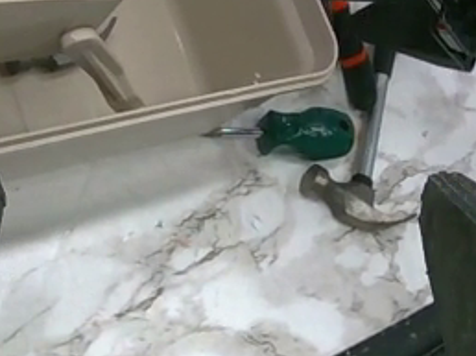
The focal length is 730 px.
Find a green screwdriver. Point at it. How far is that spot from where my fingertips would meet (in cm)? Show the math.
Where the fingertips would meet: pixel (213, 190), depth ~ 14.9 cm
Green screwdriver: pixel (320, 135), depth ~ 44.2 cm
Forward = object depth - fingertip depth = 44.2 - 14.9 = 29.3 cm
Right of the fingertips ~ 5.2 cm
Down from the fingertips ~ 0.3 cm
Distance = sqrt(forward**2 + right**2 + down**2) = sqrt(29.3**2 + 5.2**2 + 0.3**2) = 29.8 cm
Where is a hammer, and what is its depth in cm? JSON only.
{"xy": [347, 200], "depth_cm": 45.0}
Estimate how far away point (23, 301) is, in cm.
34.5
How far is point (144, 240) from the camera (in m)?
0.39
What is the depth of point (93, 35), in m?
0.25
